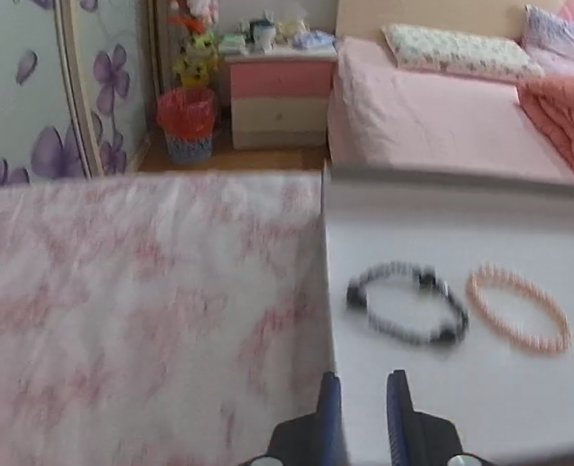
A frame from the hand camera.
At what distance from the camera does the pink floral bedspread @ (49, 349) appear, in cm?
Estimated at 21.0 cm.
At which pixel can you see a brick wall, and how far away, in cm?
There isn't a brick wall in this view.
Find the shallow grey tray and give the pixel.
(506, 216)
